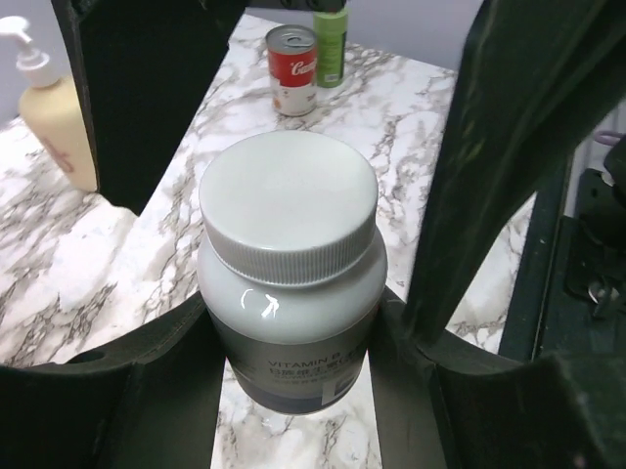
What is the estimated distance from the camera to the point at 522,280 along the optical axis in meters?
0.411

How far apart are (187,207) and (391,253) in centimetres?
24.8

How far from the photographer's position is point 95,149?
99mm

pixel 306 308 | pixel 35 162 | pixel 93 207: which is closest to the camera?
pixel 306 308

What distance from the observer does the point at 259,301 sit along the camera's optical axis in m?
0.084

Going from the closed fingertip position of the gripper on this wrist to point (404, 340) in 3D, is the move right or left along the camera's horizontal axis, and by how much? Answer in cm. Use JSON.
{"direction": "right", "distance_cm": 2.6}

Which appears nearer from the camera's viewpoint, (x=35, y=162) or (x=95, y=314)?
(x=95, y=314)

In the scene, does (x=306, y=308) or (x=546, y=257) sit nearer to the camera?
(x=306, y=308)

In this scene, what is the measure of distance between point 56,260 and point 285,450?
31.9cm

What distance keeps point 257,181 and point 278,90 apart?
486 millimetres

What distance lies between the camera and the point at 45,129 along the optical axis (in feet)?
1.279

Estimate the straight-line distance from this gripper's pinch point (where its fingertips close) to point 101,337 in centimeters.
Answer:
30.9

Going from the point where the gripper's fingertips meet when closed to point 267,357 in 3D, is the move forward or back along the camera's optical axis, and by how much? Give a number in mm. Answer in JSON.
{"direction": "back", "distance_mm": 55}

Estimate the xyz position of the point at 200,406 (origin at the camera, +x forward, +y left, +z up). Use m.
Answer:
(0.104, 0.032, -0.046)

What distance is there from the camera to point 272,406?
119 mm

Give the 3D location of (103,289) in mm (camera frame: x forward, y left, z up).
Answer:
(399, 223, -53)

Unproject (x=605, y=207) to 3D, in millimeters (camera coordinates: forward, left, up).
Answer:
(447, -343, 37)

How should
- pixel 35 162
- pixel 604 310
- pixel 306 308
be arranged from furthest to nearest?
1. pixel 35 162
2. pixel 604 310
3. pixel 306 308

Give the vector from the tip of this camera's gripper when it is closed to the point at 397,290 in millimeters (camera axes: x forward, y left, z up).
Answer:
(251, -92, -35)

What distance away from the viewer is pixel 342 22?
0.525m

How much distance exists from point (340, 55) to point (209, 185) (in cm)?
54.9

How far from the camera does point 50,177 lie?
0.488m

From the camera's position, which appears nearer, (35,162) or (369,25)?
(35,162)

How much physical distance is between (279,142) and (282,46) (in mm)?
458

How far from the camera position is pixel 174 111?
114 millimetres

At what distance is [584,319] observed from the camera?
383 mm

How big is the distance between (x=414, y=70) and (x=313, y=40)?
212mm
